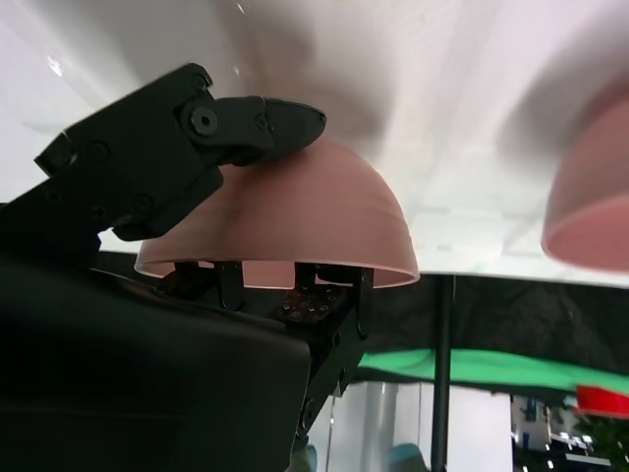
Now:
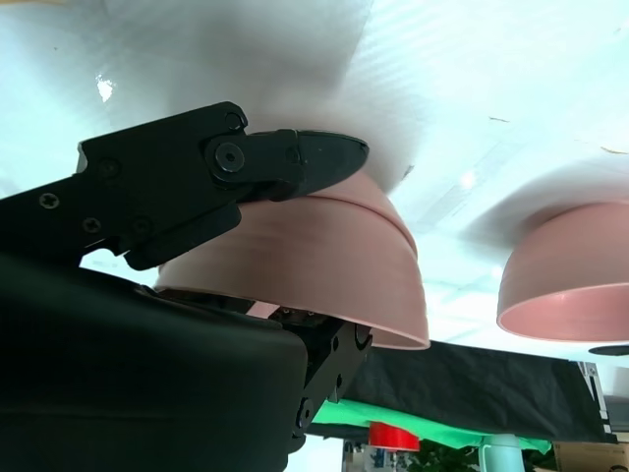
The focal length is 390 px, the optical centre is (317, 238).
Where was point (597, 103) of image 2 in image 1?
out of view
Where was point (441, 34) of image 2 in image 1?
out of view
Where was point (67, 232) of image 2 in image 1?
on the gripper
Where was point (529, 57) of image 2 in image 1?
out of view
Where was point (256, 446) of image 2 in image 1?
on the gripper
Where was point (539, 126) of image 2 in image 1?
out of view
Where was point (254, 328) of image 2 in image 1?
on the gripper
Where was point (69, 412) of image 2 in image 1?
on the gripper
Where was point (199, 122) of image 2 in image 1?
on the gripper
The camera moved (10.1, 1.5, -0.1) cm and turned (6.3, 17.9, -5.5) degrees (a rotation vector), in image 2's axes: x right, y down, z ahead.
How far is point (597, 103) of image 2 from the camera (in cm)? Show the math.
Same point in image 1: out of view, so can't triangulate
Estimated depth ≈ 16.1 cm
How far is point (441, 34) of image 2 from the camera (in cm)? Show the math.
Same point in image 1: out of view, so can't triangulate
Estimated depth ≈ 13.9 cm
